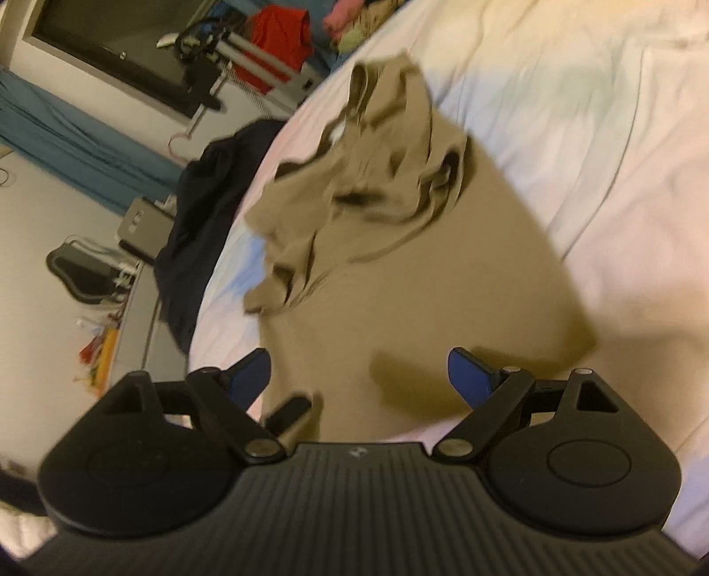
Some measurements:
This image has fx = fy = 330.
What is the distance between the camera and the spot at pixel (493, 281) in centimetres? 19.3 cm
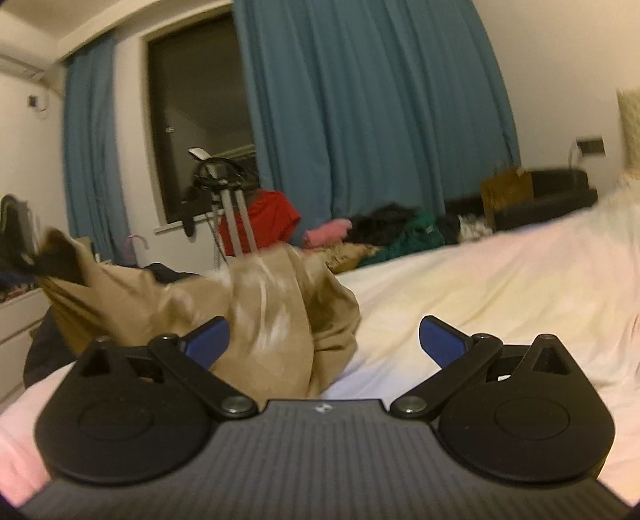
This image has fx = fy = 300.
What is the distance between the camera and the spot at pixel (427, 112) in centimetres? 151.0 cm
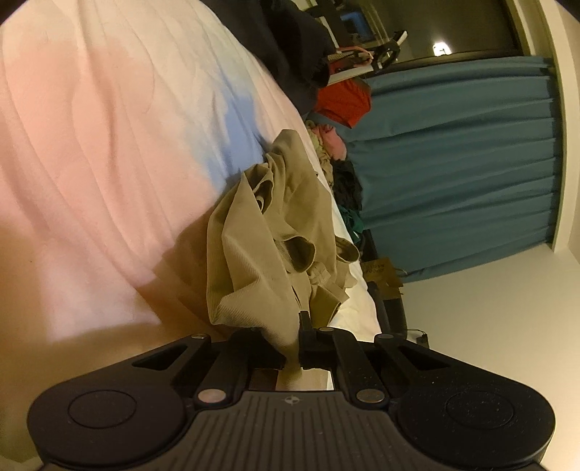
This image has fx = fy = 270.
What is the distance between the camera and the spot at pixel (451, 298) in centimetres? 184.0 cm
